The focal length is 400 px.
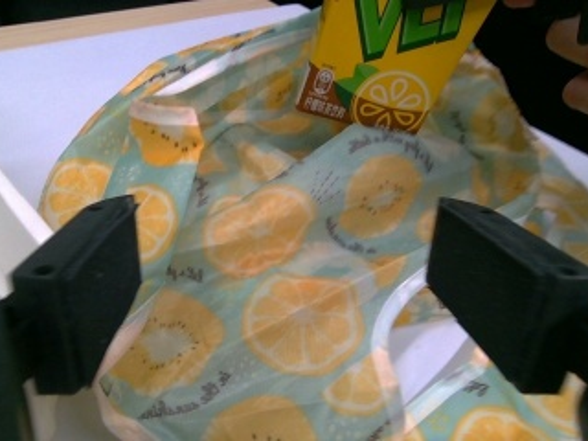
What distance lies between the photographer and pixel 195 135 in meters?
0.17

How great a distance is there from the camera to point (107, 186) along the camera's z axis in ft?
0.53

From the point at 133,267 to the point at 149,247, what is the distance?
0.166 feet

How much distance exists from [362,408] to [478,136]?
187mm

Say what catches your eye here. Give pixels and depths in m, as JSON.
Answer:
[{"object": "carton", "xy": [388, 63], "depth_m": 0.190}]

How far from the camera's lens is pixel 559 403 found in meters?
0.19

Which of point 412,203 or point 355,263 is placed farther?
point 412,203

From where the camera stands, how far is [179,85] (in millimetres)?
200

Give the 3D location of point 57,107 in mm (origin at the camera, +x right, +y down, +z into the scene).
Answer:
(-166, -80, 266)

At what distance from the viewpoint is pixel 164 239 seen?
0.14 meters

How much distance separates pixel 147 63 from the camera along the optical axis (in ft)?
1.09

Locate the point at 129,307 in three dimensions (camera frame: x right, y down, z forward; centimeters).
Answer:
(-3.8, 2.0, 8.9)

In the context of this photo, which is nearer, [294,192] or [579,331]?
[579,331]

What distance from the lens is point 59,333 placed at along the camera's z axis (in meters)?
0.06

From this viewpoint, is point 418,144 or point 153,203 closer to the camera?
point 153,203

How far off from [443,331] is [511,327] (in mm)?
134

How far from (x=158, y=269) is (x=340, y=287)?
0.08 metres

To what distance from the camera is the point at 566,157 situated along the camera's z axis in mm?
374
